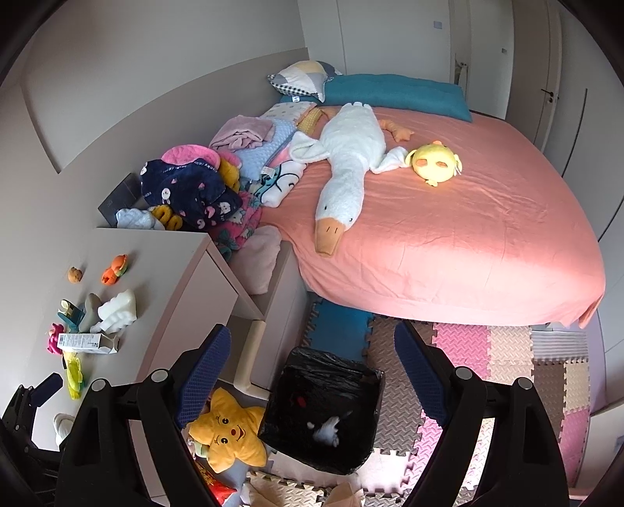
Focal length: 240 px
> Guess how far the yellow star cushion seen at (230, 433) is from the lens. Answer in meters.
Approximately 0.684 m
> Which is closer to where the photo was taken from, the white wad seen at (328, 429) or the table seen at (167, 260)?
The table
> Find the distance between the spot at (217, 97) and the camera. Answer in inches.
Approximately 35.3 in
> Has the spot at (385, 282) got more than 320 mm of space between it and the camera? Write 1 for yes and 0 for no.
1
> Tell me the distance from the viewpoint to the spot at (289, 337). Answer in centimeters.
Approximately 84.9 cm
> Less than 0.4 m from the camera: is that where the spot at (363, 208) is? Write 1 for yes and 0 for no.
0
